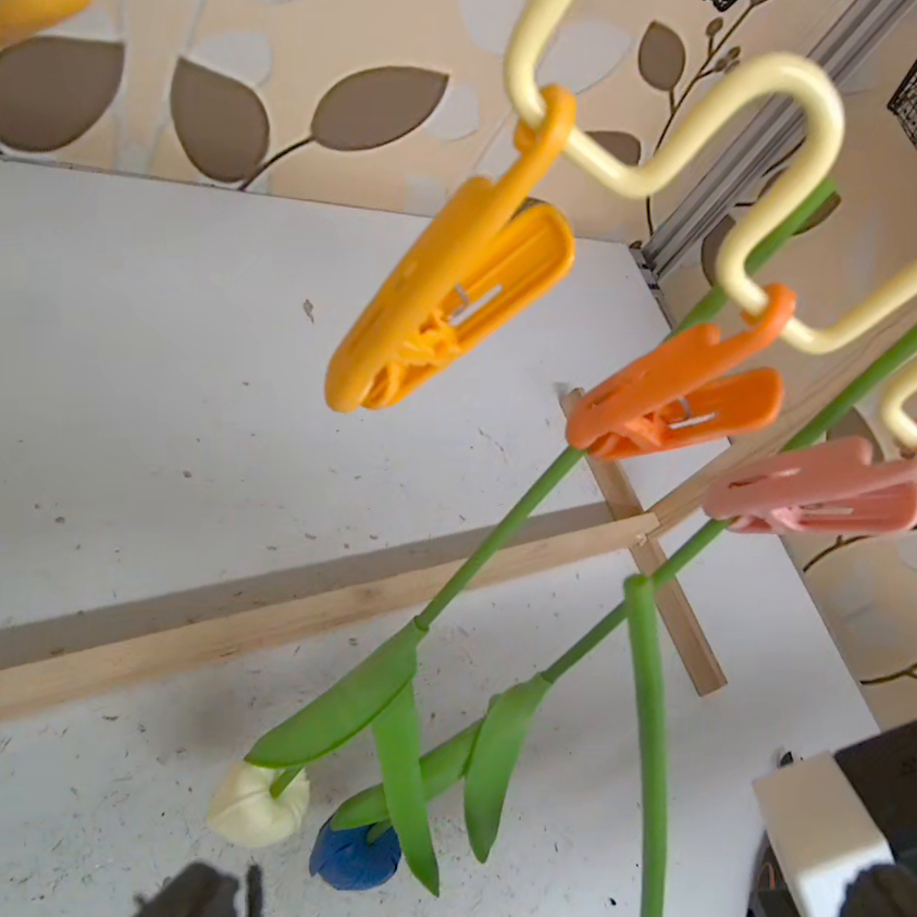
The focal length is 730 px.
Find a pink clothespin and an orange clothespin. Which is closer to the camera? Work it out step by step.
Pink clothespin: at (821, 487), depth ≈ 16.9 cm
Orange clothespin: at (487, 257), depth ≈ 13.6 cm
Depths: 13.6 < 16.9
Closer to the camera: orange clothespin
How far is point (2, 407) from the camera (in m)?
0.40
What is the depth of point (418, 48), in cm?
55.8
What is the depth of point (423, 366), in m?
0.15
